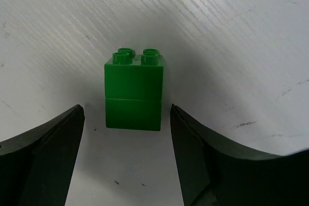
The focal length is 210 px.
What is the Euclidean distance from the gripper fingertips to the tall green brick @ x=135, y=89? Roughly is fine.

approximately 4 centimetres

